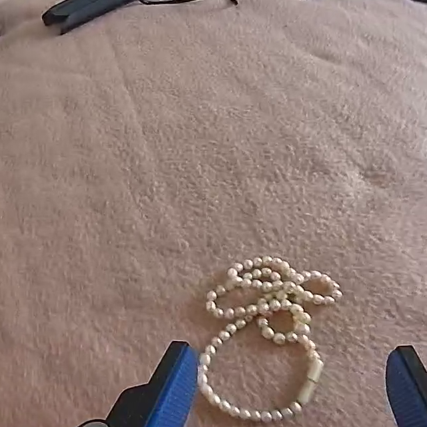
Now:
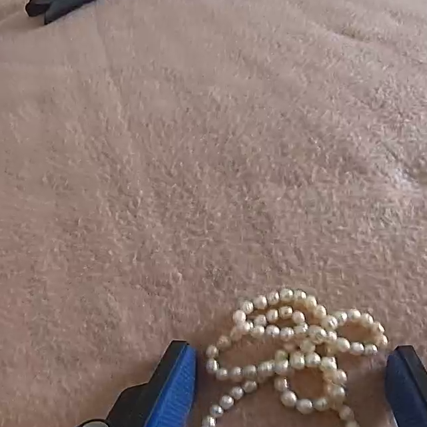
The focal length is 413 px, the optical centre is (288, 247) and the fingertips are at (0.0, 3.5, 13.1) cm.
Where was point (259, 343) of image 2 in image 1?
[246, 292]
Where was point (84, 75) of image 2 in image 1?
[102, 84]
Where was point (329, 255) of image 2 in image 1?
[299, 233]
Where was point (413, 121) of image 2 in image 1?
[371, 133]
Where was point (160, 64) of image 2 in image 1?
[165, 78]
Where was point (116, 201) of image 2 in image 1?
[136, 189]
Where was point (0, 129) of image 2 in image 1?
[31, 127]
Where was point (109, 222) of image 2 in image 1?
[131, 204]
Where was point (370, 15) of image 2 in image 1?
[343, 39]
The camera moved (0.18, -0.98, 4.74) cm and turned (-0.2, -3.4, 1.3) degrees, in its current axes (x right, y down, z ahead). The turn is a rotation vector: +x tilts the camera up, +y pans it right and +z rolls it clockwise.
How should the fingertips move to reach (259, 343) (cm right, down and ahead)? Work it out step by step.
Match in image 1: (246, 292)
Lens distortion: small
Corrected for the turn = (246, 292) rotated by (0.2, 3.4, -1.3) degrees = (272, 291)
Shift in y = 291 - 343 = -52 px
Pixels from centre = 291 - 247 = 44 px
Depth = (focal length × move down - pixels from centre × move ahead) / shift = (413 × (-0.98) - 44 × 4.74) / (-52) = (-404.74 - 208.56) / (-52) = -613.3 / (-52) = 11.8 cm
Right of the camera = (x - centre x) × depth / focal length = (259 - 288) × 11.8 / 413 = -0.8 cm
Down from the camera = (y - centre y) × depth / focal length = (343 - 247) × 11.8 / 413 = 2.7 cm
Offset = (right, down, depth) - fingertips = (-0.8, 2.7, 11.8) - (0.0, 3.5, 13.1) = (-0.8, -0.8, -1.3) cm
Between the fingers? yes
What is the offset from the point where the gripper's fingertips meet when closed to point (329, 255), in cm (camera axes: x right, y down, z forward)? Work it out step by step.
Match in image 1: (299, 233)
Lens distortion: small
Corrected for the turn = (299, 233) rotated by (0.2, 3.4, -1.3) degrees = (323, 231)
Shift in y = 231 - 255 = -24 px
Pixels from centre = 231 - 247 = -16 px
Depth = (focal length × move down - pixels from centre × move ahead) / shift = (413 × (-0.98) - (-16) × 4.74) / (-24) = (-404.74 - (-75.84)) / (-24) = -328.9 / (-24) = 13.7 cm
Right of the camera = (x - centre x) × depth / focal length = (329 - 288) × 13.7 / 413 = 1.4 cm
Down from the camera = (y - centre y) × depth / focal length = (255 - 247) × 13.7 / 413 = 0.3 cm
Offset = (right, down, depth) - fingertips = (1.4, 0.3, 13.7) - (0.0, 3.5, 13.1) = (1.4, -3.2, 0.6) cm
Between the fingers? no
